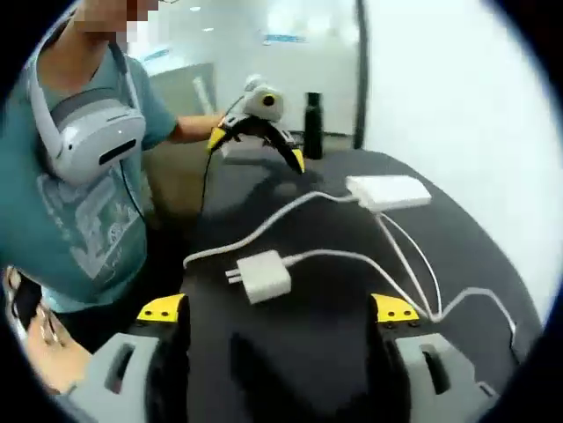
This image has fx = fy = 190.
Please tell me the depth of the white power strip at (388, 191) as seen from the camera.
33.3 cm.
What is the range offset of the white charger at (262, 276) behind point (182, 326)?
10.0 cm.
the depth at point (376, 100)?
70.9 cm.
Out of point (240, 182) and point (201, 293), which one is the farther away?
Point (240, 182).
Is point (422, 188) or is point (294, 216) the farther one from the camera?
Point (422, 188).
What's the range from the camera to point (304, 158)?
58.0 cm.
